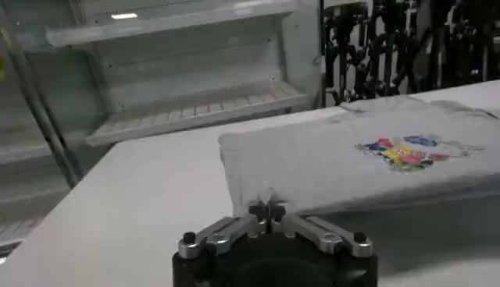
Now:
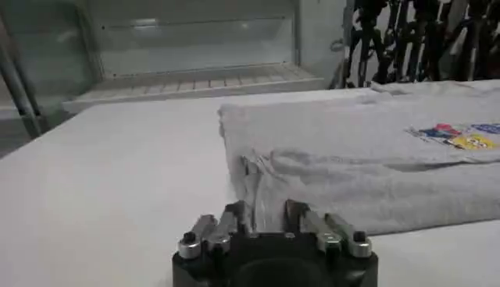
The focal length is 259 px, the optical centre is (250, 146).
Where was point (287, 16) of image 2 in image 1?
[272, 39]
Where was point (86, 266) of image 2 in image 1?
[150, 257]
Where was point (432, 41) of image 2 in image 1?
[403, 47]
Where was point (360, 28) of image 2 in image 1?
[336, 44]
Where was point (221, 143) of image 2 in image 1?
[221, 167]
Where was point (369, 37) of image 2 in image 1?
[345, 52]
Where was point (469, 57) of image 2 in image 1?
[437, 60]
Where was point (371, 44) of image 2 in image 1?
[348, 58]
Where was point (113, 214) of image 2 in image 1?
[157, 227]
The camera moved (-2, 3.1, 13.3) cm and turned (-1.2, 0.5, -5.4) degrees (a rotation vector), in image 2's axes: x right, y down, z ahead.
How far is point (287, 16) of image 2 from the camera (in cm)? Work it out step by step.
In image 1: (272, 39)
Lens distortion: small
Without the rotation = (272, 39) rotated by (1.2, -0.5, 5.4) degrees = (280, 35)
Parallax in y = 35 - 16 = 19 px
Pixels from centre = 35 - 146 = -111 px
Depth = (focal length * move down - pixels from centre * move ahead) / parallax = (259 * 3.1 - (-111) * 13.3) / 19 = (802.9 - (-1476.3)) / 19 = 2279.2 / 19 = 120.0 cm
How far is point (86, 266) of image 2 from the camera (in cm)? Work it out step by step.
In image 1: (150, 257)
Lens distortion: small
Without the rotation = (150, 257) rotated by (1.2, -0.5, 5.4) degrees = (139, 241)
Parallax in x = 139 - 86 = 53 px
Pixels from centre = 139 - 250 = -111 px
Depth = (focal length * move right - pixels from centre * move ahead) / parallax = (259 * (-2) - (-111) * 13.3) / 53 = (-518 - (-1476.3)) / 53 = 958.3 / 53 = 18.1 cm
